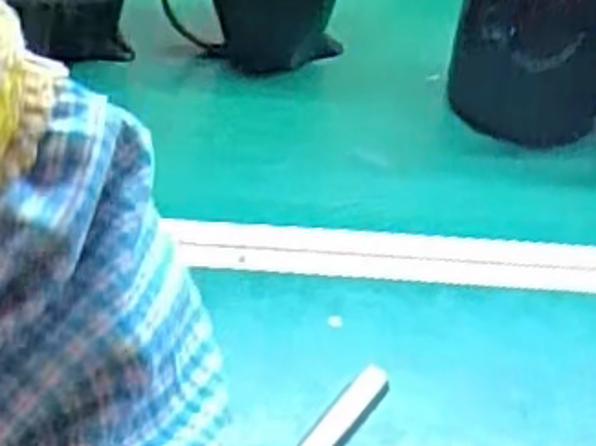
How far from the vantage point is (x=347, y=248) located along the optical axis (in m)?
0.758

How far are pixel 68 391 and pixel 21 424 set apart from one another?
0.011 meters

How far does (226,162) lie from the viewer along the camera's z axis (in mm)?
828

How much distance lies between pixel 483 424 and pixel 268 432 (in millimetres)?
125

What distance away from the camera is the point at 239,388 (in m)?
0.640

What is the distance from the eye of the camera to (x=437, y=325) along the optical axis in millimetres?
704

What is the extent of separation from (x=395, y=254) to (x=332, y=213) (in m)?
0.101

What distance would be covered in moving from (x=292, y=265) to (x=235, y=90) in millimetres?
223

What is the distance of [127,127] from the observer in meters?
0.235

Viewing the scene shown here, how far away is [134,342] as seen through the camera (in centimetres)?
21.0

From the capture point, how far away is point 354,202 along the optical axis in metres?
0.840

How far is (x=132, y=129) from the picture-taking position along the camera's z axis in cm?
23.5

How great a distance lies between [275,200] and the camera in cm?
84.0

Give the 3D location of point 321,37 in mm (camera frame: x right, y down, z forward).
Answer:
(22, -169, 975)

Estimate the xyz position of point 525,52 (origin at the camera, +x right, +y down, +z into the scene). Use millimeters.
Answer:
(194, -146, 921)

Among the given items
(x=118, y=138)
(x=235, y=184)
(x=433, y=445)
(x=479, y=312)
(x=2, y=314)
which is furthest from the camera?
(x=235, y=184)

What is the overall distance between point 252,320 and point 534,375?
0.575ft

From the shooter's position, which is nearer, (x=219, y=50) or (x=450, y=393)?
(x=450, y=393)

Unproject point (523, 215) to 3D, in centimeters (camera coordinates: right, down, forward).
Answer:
(17.6, -0.6, 85.4)

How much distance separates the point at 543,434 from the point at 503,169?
0.283m

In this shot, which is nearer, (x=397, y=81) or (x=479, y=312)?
(x=479, y=312)

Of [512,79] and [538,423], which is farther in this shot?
[512,79]

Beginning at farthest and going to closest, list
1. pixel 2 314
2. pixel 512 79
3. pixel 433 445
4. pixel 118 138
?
1. pixel 512 79
2. pixel 433 445
3. pixel 118 138
4. pixel 2 314
